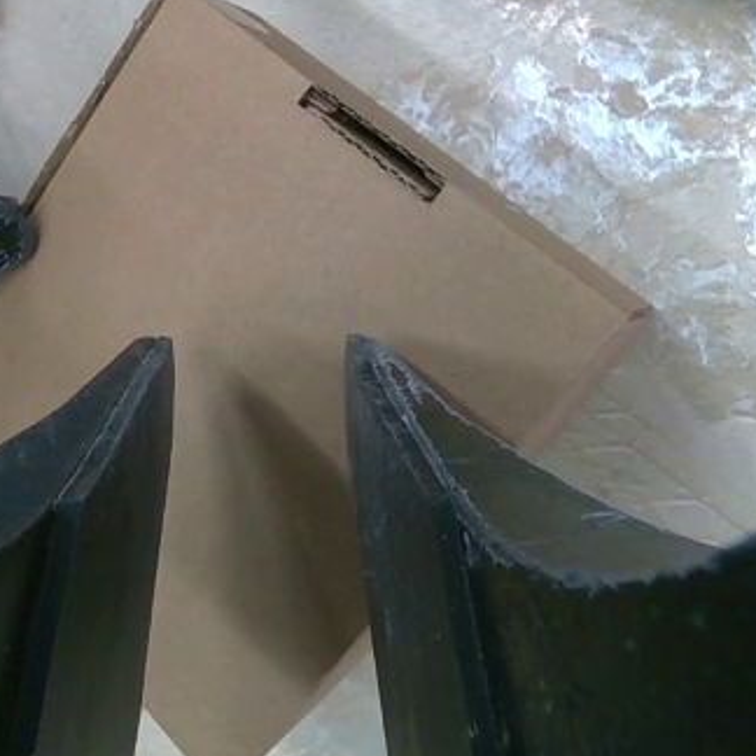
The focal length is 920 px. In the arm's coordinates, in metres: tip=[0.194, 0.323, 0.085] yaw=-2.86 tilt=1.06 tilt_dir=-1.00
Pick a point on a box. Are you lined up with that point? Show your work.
Box: at (232, 204)
Going straight down, the gripper lands at: (284, 357)
Gap right in the picture ~ -0.010 m
Gap up in the picture ~ 0.027 m
Picture right, in the arm's axes = (cos(yaw), sin(yaw)) = (cos(-2.86), sin(-2.86)) = (-0.961, -0.278)
Picture up, in the arm's axes = (-sin(yaw), cos(yaw)) = (0.278, -0.961)
Move = gap right * picture right + gap up * picture up = -0.010 * (-0.961, -0.278) + 0.027 * (0.278, -0.961) = (0.017, -0.023) m
Goal = tip + move = (0.194, 0.323) + (0.017, -0.023) = (0.211, 0.300) m
Distance to move = sqrt(0.017**2 + (-0.023)**2) = 0.029 m
Lined up (within 0.02 m)? 0.029 >= 0.02, so no
